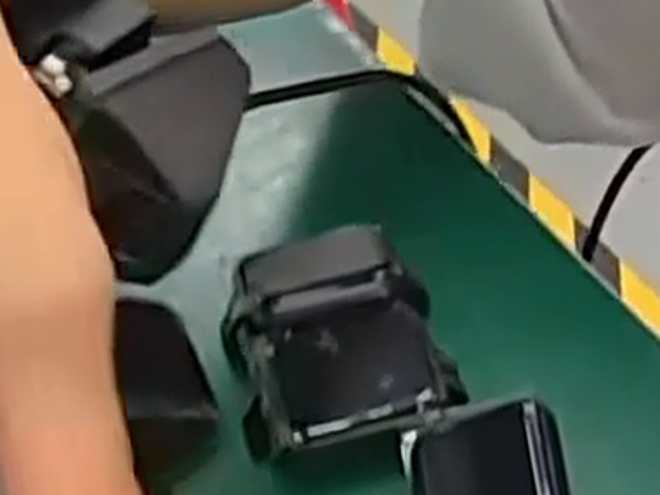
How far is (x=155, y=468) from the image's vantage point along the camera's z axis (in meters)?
0.320

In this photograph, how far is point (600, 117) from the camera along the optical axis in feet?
1.227

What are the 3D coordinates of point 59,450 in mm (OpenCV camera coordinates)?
(-37, 28, 179)

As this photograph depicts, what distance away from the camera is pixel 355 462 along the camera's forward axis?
320 mm

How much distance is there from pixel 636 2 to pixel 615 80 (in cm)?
3.7

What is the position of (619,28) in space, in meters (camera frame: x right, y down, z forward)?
(0.075, -0.057, 0.345)

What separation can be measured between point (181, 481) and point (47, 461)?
14.7 cm

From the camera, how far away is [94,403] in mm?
180

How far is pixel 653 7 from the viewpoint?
1.079ft

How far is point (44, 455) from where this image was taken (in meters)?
0.178

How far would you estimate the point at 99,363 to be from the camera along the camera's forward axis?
0.588ft

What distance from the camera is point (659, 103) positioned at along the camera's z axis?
0.373 metres

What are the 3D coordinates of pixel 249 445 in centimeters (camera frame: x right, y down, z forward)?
(-2.0, 5.0, 32.6)

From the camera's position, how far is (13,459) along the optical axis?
0.177 m
